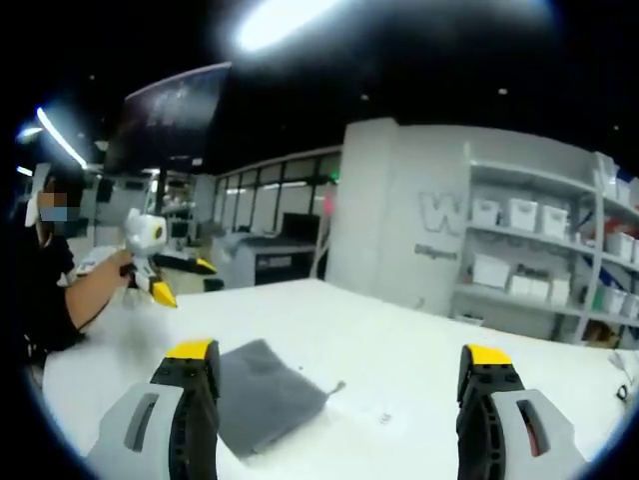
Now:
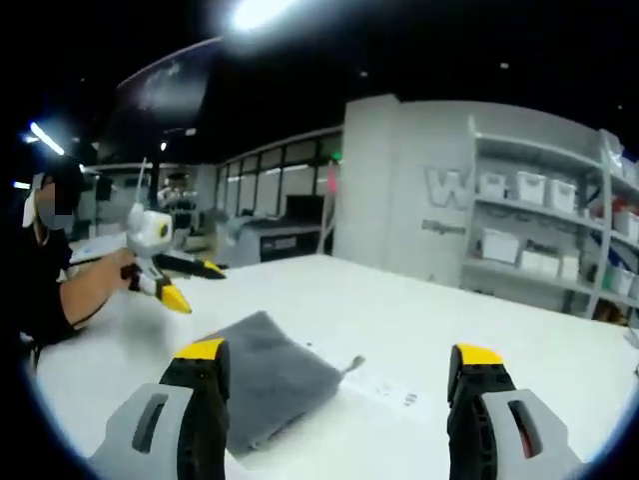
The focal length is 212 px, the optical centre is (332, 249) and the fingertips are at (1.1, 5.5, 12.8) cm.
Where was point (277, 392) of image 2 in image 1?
[274, 406]
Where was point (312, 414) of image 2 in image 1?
[301, 426]
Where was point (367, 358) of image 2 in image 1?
[349, 383]
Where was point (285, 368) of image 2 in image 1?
[280, 388]
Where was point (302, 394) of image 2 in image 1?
[294, 409]
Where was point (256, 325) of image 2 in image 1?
[255, 351]
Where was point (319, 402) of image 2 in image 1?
[307, 417]
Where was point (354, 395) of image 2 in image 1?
[338, 413]
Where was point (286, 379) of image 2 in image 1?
[281, 397]
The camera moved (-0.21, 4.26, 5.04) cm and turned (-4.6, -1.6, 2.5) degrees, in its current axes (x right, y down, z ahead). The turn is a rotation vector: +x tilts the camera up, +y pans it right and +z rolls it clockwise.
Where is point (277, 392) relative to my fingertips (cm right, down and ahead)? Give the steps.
Same point in image 1: (274, 406)
Lens distortion: too large to triangulate
Estimated depth ≈ 18.7 cm
Right of the camera ≈ -6.0 cm
Down from the camera ≈ 15.5 cm
From the fingertips = (right, down, depth) - fingertips = (-6.0, 15.5, 18.7) - (1.1, 5.5, 12.8) = (-7.1, 10.0, 5.9) cm
Between the fingers? no
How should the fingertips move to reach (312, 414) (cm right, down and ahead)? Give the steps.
Same point in image 1: (301, 426)
Lens distortion: too large to triangulate
Estimated depth ≈ 20.4 cm
Right of the camera ≈ -2.5 cm
Down from the camera ≈ 20.4 cm
From the fingertips = (right, down, depth) - fingertips = (-2.5, 20.4, 20.4) - (1.1, 5.5, 12.8) = (-3.6, 14.9, 7.6) cm
Between the fingers? no
